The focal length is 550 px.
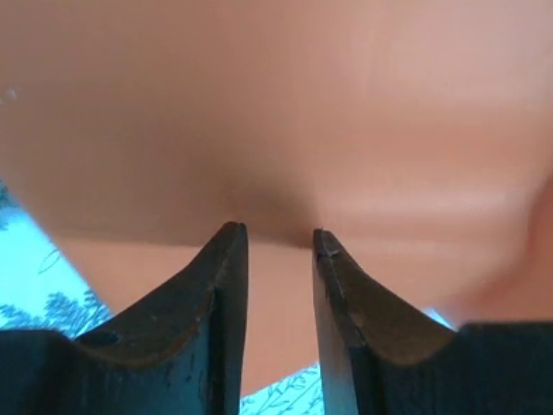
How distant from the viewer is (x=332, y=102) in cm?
16.3

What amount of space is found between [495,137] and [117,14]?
12.8cm

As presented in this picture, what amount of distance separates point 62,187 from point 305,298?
0.313ft

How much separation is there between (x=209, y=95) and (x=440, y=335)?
9.8cm

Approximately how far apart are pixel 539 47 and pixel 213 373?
5.98 inches

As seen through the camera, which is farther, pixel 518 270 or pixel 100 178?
pixel 518 270

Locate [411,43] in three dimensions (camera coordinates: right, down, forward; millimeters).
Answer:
(40, -49, 160)

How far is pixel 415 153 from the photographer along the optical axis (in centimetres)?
18.0

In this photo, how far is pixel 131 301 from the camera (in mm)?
180

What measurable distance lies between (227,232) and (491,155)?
10.3 cm

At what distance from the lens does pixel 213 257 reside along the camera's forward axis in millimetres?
119

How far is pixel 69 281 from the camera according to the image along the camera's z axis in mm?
166

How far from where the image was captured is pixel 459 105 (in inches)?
6.92

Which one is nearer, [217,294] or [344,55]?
[217,294]

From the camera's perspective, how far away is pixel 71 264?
6.49 inches

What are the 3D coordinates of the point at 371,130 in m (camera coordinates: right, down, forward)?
(0.030, -0.024, 0.172)

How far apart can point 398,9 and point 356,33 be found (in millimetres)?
14

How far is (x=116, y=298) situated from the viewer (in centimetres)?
17.8

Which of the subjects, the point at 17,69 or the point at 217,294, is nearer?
the point at 217,294

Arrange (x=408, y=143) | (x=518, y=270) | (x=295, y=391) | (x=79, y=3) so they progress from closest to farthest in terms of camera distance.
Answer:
(x=79, y=3) → (x=408, y=143) → (x=518, y=270) → (x=295, y=391)

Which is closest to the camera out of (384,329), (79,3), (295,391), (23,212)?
(384,329)

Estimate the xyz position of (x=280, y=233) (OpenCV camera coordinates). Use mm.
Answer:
(1, 8, 184)

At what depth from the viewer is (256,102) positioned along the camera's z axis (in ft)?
0.515
